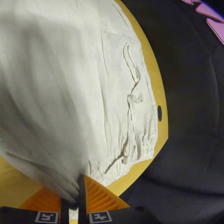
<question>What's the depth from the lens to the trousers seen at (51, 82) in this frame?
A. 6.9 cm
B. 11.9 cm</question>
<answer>B.</answer>
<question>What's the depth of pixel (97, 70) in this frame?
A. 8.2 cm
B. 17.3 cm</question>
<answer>B.</answer>
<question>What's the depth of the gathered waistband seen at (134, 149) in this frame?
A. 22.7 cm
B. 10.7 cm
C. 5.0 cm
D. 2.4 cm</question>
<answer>A.</answer>
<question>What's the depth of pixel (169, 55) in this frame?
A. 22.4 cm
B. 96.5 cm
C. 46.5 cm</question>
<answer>C.</answer>
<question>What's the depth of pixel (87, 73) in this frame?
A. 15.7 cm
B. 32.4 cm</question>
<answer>A.</answer>
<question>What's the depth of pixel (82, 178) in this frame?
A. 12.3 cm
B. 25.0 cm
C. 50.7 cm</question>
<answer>A.</answer>
